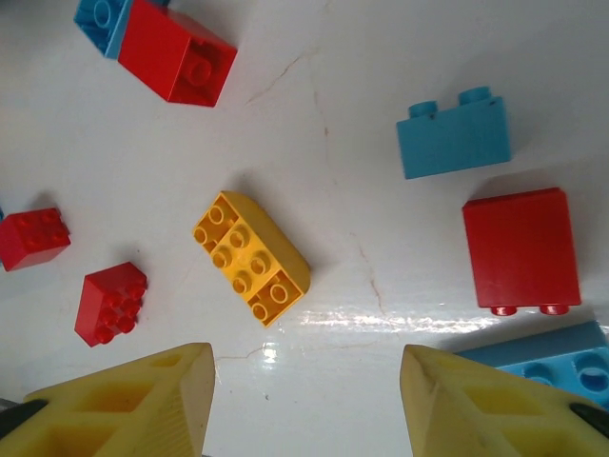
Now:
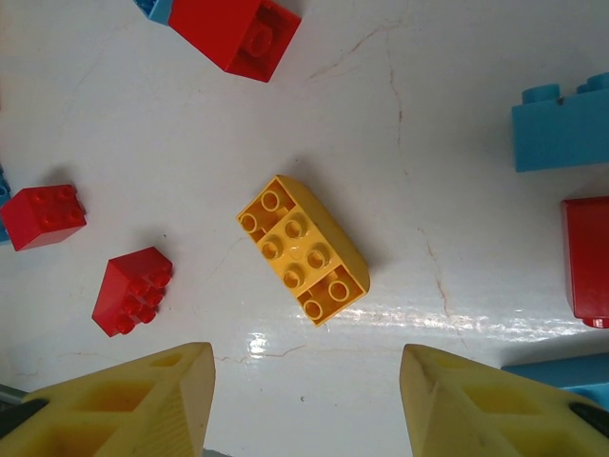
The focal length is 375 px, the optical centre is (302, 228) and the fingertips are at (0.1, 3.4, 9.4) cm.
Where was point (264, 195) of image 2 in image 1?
[210, 210]
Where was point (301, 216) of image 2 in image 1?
[243, 227]
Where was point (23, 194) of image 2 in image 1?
[9, 219]
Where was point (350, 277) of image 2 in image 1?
[289, 280]
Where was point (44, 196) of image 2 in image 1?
[29, 220]
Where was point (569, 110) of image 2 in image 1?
[440, 123]
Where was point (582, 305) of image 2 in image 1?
[484, 295]
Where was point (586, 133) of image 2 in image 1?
[456, 143]
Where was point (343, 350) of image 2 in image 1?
[297, 349]
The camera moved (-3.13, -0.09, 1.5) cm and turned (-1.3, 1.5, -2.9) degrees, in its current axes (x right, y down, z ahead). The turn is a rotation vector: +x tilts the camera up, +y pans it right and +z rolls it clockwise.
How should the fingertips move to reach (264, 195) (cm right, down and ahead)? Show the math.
Same point in image 1: (210, 210)
Lens distortion: small
Corrected for the turn = (210, 210) rotated by (1.3, -1.5, 2.9) degrees = (201, 196)
Disparity in x = 201 - 264 = -63 px
Pixels from centre = 201 - 302 = -101 px
Depth = (focal length · move right - pixels from centre · move ahead) / disparity = (375 · (-3.13) - (-101) · 1.5) / (-63) = (-1173.75 - (-151.5)) / (-63) = -1022.25 / (-63) = 16.2 cm
Right of the camera = (x - centre x) · depth / focal length = (264 - 302) · 16.2 / 375 = -1.6 cm
Down from the camera = (y - centre y) · depth / focal length = (195 - 228) · 16.2 / 375 = -1.4 cm
From the fingertips = (right, down, depth) - fingertips = (-1.6, -1.4, 16.2) - (0.1, 3.4, 9.4) = (-1.7, -4.8, 6.8) cm
Between the fingers? no
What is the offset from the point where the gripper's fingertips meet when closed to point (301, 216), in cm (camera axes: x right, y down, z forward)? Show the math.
Same point in image 1: (243, 227)
Lens distortion: small
Corrected for the turn = (243, 227) rotated by (1.3, -1.5, 2.9) degrees = (233, 215)
Disparity in x = 233 - 301 = -68 px
Pixels from centre = 233 - 302 = -69 px
Depth = (focal length · move right - pixels from centre · move ahead) / disparity = (375 · (-3.13) - (-69) · 1.5) / (-68) = (-1173.75 - (-103.5)) / (-68) = -1070.25 / (-68) = 15.7 cm
Right of the camera = (x - centre x) · depth / focal length = (301 - 302) · 15.7 / 375 = 0.0 cm
Down from the camera = (y - centre y) · depth / focal length = (216 - 228) · 15.7 / 375 = -0.5 cm
From the fingertips = (right, down, depth) - fingertips = (0.0, -0.5, 15.7) - (0.1, 3.4, 9.4) = (-0.1, -3.9, 6.3) cm
Between the fingers? no
